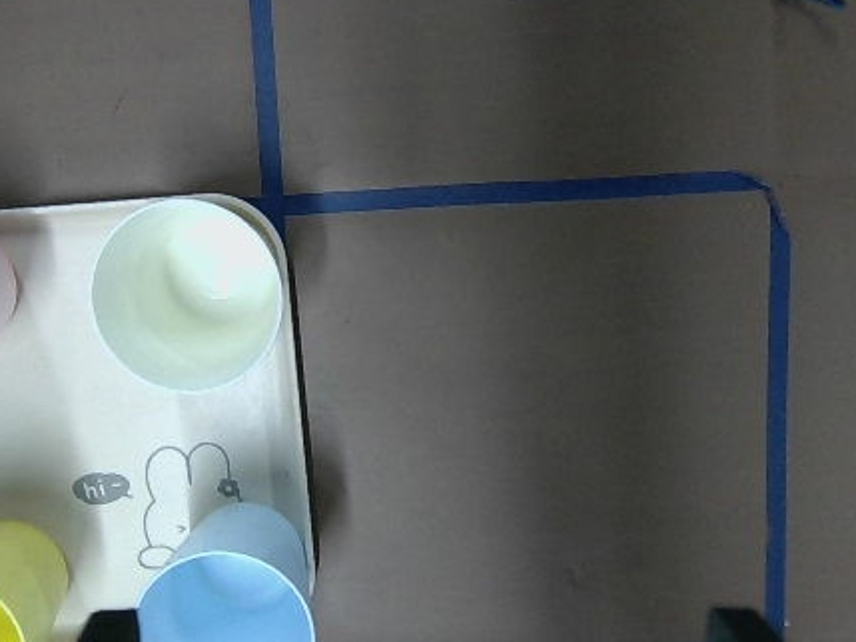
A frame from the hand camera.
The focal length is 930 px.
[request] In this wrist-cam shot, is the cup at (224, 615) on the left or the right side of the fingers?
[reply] left
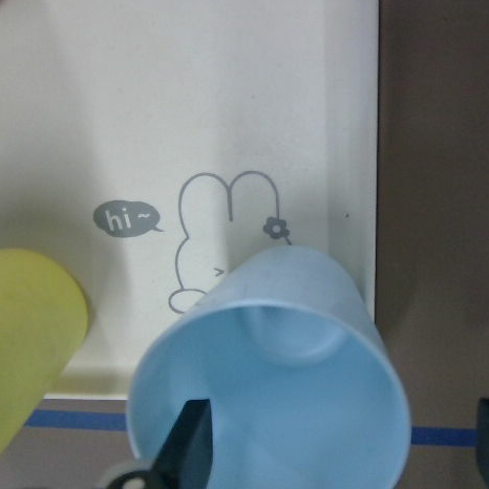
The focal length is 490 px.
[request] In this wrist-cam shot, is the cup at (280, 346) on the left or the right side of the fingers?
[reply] left
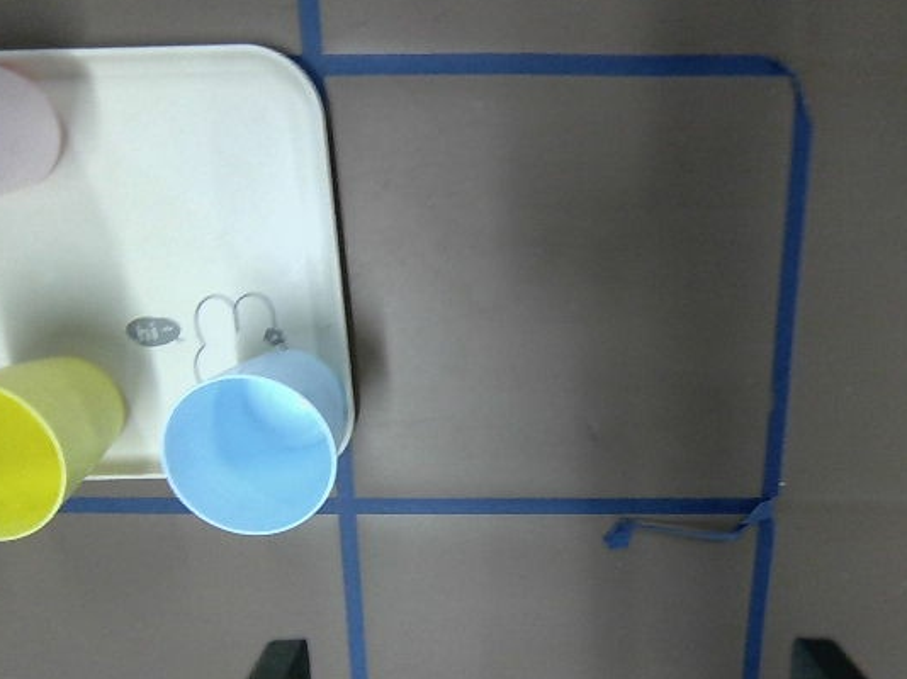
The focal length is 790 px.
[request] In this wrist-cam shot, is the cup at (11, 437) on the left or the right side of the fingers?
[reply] left
